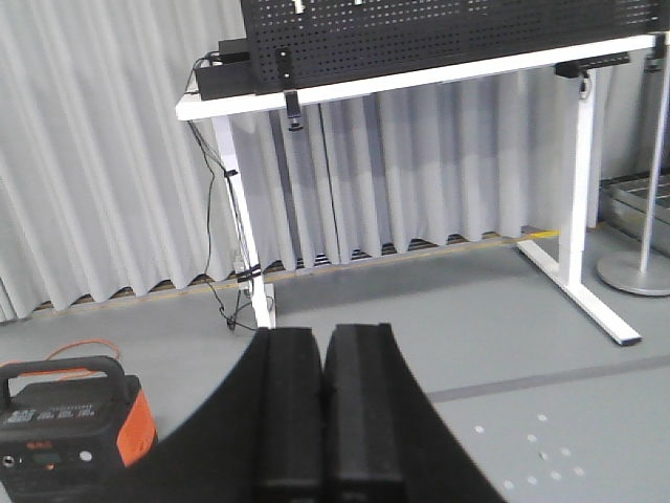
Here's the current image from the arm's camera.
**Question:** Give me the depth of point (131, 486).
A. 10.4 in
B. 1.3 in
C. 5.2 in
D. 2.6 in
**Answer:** D

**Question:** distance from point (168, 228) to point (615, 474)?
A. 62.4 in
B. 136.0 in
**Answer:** A

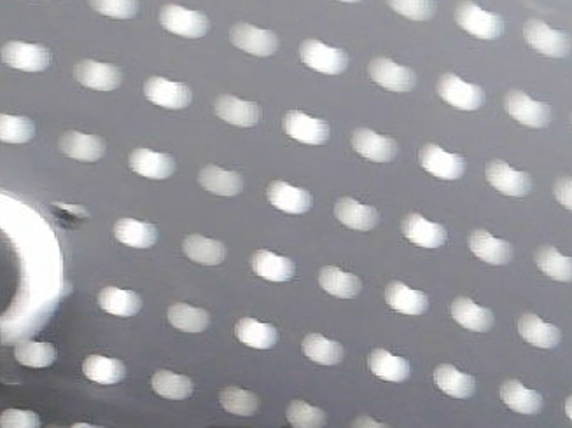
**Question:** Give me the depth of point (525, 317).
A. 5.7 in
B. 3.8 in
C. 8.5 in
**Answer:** C

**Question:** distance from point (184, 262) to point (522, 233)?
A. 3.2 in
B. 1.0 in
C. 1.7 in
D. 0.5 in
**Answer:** A

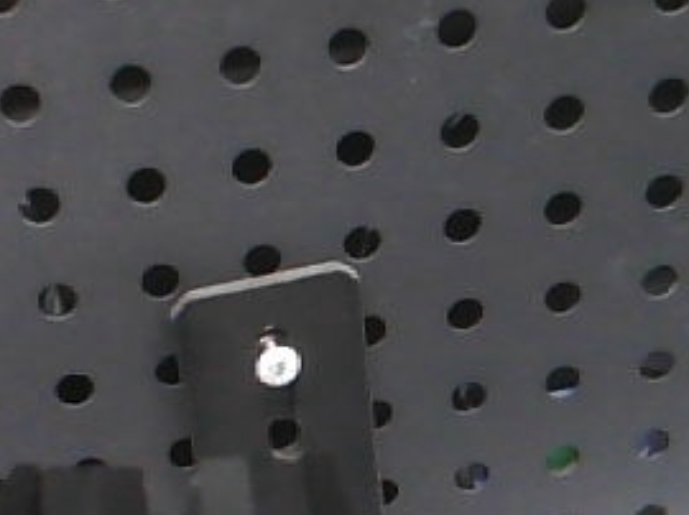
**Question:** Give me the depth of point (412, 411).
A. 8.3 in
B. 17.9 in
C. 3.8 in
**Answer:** A

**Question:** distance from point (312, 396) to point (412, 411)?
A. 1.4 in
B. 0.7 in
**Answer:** B

